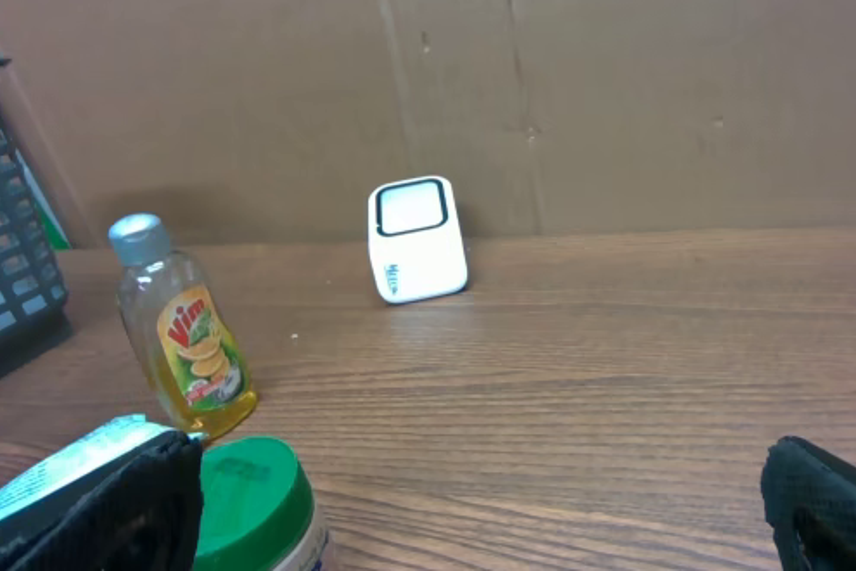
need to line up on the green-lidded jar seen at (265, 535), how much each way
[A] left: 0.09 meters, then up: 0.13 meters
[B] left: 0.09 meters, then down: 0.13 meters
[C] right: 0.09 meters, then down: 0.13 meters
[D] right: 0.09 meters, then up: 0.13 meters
[B] left: 0.09 meters, then down: 0.13 meters
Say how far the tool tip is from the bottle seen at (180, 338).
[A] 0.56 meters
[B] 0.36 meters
[B] 0.36 meters
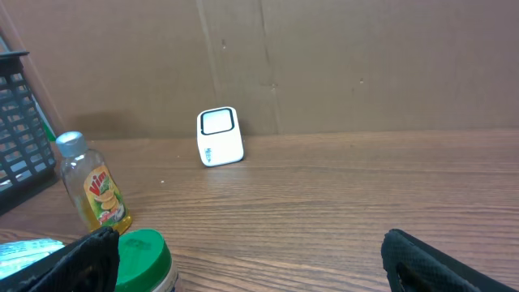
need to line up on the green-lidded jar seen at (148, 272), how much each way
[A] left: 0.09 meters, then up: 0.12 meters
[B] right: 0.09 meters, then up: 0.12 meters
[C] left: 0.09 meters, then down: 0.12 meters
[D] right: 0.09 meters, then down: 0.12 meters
[C] left: 0.09 meters, then down: 0.12 meters
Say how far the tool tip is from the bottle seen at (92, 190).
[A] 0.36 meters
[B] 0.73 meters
[A] 0.36 meters
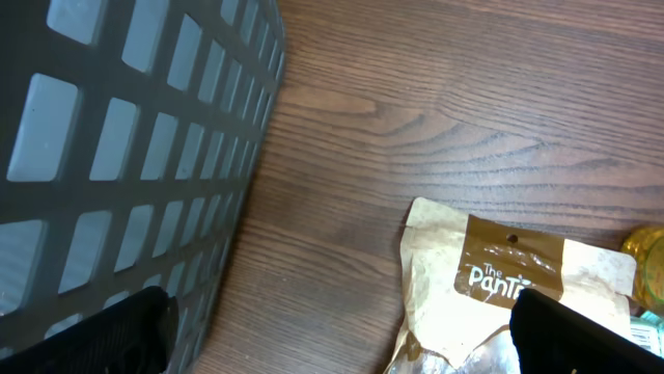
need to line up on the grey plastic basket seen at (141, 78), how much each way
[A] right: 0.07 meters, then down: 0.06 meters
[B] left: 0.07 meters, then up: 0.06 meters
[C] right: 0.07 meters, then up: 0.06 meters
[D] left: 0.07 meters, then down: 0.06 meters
[B] left: 0.07 meters, then up: 0.06 meters
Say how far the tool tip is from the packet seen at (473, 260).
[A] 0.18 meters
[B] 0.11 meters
[A] 0.18 meters
